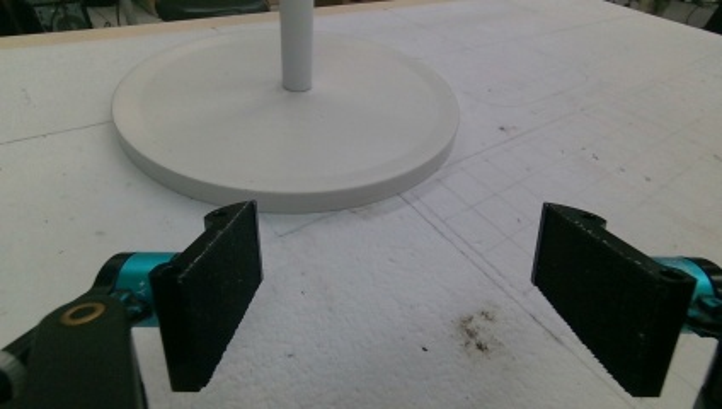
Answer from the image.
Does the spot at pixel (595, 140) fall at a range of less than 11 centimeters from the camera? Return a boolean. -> False
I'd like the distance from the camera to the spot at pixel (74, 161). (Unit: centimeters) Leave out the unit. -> 17.9
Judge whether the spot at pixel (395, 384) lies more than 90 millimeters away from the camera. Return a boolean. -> True
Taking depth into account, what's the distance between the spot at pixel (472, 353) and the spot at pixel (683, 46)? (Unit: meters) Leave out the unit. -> 0.520
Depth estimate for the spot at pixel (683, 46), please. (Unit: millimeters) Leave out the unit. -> 436
